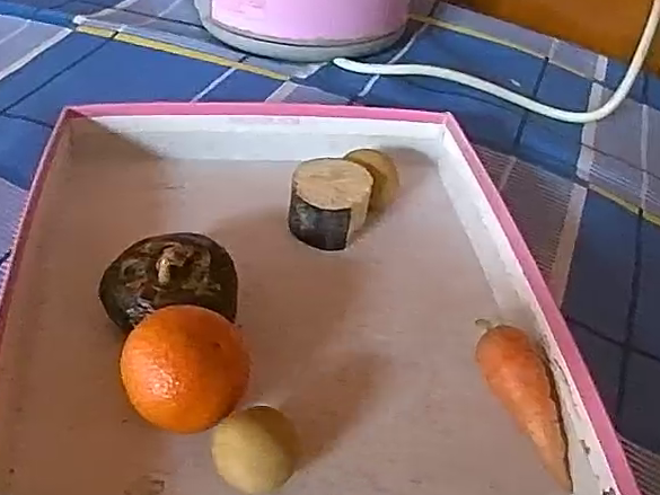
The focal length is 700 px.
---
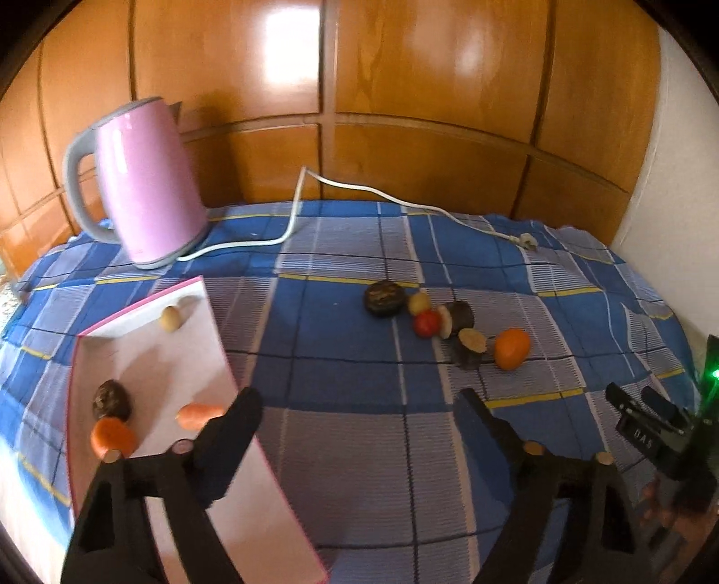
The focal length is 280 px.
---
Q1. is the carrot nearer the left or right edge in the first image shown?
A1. right

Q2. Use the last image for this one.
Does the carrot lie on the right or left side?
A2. left

